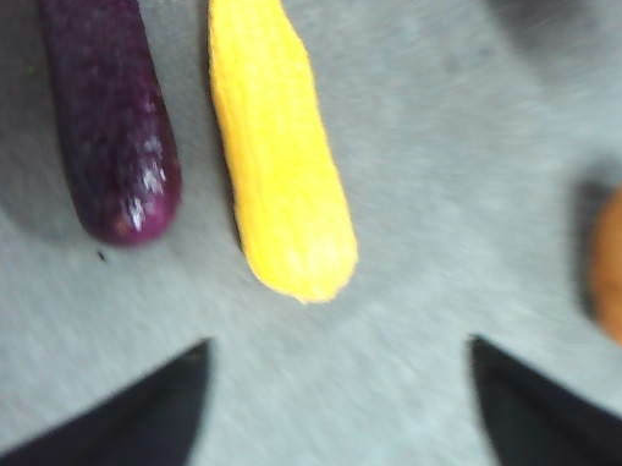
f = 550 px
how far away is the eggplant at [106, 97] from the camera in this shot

I'd estimate 0.207 m.

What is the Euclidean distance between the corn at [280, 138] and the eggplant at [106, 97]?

Best guess: 0.065 m.

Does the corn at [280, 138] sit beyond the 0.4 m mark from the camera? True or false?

False

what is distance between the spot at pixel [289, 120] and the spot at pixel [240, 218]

About 0.045 m.

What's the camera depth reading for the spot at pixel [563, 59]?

Close to 0.316 m.

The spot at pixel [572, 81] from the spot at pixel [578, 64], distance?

Somewhere around 0.012 m.

